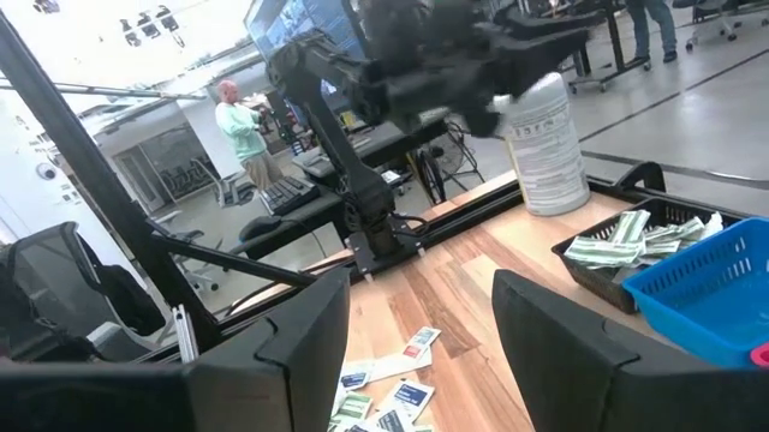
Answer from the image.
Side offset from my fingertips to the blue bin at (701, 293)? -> right 0.30 metres
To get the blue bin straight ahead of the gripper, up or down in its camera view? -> down
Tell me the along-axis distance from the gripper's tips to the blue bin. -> 0.24 metres
